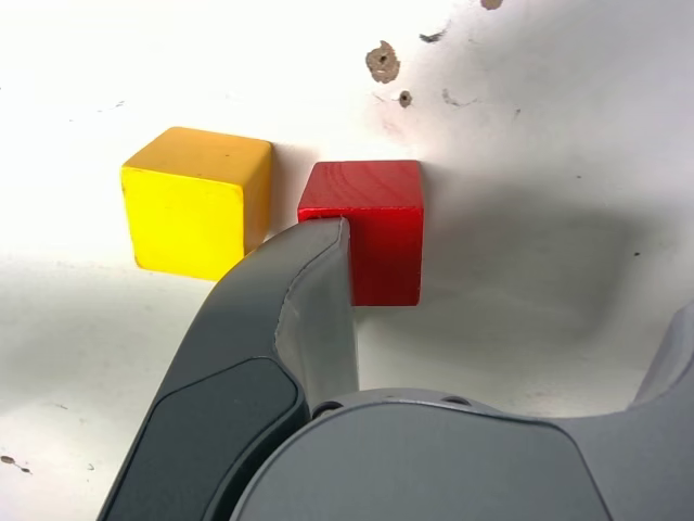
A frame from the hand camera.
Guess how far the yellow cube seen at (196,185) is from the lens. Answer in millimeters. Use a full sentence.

The yellow cube seen at (196,185) appears at a camera distance of 131 millimeters.

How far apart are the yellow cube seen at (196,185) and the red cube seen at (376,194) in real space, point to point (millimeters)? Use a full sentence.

The estimated distance from the red cube seen at (376,194) to the yellow cube seen at (196,185) is 56 millimeters.

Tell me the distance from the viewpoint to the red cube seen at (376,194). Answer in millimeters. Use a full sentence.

The distance from the camera to the red cube seen at (376,194) comes out to 136 millimeters.

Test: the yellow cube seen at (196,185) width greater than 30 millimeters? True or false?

true

